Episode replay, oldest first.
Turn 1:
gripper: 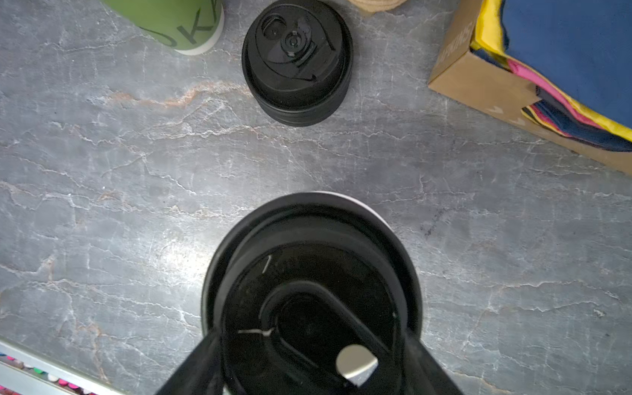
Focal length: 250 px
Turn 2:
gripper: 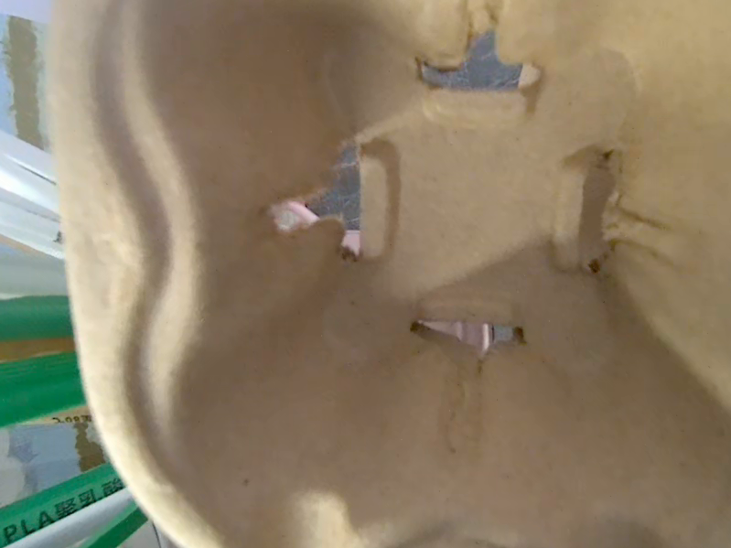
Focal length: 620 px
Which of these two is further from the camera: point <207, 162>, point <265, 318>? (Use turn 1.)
point <207, 162>
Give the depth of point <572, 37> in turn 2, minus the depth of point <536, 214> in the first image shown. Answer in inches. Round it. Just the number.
-6
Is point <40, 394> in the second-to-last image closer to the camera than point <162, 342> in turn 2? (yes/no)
No
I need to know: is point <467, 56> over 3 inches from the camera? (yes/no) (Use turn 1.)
Yes
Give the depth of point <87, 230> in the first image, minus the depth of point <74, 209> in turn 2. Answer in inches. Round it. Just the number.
6
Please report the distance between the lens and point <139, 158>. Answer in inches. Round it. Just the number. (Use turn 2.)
3
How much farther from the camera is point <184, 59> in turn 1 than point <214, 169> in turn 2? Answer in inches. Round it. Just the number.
6
